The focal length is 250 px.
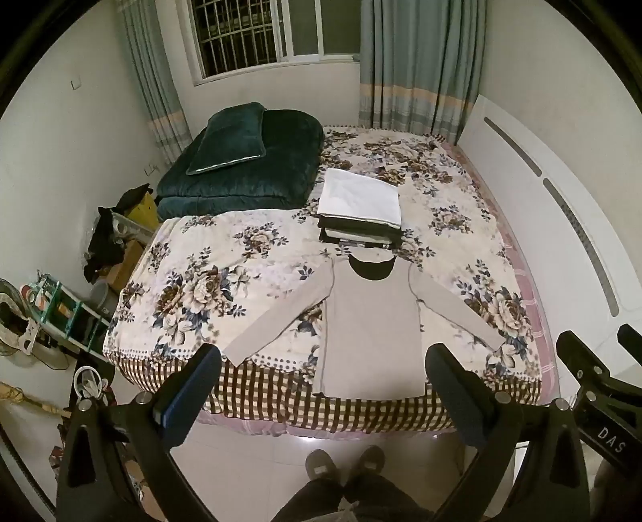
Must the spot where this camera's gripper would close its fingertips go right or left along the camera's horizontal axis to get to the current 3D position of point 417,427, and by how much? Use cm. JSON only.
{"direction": "right", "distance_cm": 26.8}

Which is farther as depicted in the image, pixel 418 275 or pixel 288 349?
pixel 418 275

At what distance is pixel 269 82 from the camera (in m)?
1.459

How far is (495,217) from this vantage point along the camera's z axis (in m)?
1.000

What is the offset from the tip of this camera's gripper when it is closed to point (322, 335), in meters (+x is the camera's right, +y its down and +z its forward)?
(-0.004, 0.158, 0.589)

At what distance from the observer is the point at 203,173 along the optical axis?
3.378 feet

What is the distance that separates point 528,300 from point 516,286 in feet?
0.274

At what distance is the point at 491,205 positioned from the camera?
1052 millimetres

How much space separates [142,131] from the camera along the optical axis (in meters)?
1.489

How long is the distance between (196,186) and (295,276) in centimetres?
70.1

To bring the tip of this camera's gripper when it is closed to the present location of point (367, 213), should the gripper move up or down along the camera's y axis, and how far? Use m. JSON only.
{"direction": "up", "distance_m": 0.234}

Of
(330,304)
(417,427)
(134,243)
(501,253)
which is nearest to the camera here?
(417,427)

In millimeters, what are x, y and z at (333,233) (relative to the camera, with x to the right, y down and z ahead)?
(36, -139, 893)

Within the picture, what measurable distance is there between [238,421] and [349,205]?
79.8cm

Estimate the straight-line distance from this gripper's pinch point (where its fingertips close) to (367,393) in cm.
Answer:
58.1

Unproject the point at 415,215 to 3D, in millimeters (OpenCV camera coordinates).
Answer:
(402, -244, 1005)

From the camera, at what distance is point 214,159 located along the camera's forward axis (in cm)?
100.4

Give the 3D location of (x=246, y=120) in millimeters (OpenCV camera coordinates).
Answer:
(-431, -842, 1132)

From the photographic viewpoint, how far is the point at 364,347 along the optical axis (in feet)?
2.261

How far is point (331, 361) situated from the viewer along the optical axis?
2.196 ft

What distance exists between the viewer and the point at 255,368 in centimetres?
65.8

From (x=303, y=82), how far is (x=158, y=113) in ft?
4.180

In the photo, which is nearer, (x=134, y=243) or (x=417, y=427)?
(x=417, y=427)

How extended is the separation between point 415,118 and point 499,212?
1018 mm

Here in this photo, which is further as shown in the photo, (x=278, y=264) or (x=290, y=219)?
(x=290, y=219)

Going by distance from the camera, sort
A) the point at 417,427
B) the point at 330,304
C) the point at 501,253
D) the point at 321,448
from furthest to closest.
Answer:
the point at 321,448 > the point at 501,253 > the point at 330,304 > the point at 417,427

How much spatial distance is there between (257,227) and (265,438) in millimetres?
1036
